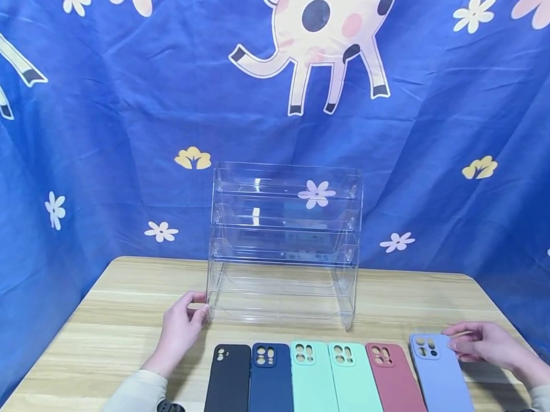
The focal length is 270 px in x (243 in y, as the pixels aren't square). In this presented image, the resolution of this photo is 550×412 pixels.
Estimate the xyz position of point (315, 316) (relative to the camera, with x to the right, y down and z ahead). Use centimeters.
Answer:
(9.4, 28.3, 63.1)

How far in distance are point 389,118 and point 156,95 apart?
0.432 meters

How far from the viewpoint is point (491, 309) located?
2.302ft

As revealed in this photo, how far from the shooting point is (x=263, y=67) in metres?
0.445

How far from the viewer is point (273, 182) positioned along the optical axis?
62.7 cm

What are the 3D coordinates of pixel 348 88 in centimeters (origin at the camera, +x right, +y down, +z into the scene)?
(13.8, -24.5, 51.4)

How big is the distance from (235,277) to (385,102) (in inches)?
21.75

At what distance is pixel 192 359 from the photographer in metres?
0.518

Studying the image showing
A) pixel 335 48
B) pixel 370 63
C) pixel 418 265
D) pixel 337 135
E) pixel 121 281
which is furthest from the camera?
pixel 418 265

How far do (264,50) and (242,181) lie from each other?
290 mm

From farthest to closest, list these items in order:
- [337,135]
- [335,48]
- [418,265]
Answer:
[418,265] → [337,135] → [335,48]

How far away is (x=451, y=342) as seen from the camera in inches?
21.71

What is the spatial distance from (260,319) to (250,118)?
48.1cm

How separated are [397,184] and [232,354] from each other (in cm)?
52.7

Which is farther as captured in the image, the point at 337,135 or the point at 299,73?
the point at 337,135

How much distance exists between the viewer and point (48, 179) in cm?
47.9

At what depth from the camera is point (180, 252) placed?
74.7cm

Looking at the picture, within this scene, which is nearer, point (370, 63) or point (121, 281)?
point (370, 63)

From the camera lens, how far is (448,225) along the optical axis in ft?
2.274

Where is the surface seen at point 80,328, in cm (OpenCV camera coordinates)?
(-40.8, 28.7, 55.0)

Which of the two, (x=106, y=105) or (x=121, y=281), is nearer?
(x=106, y=105)

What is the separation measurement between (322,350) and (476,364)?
11.46 inches

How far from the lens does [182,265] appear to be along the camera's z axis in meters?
0.735
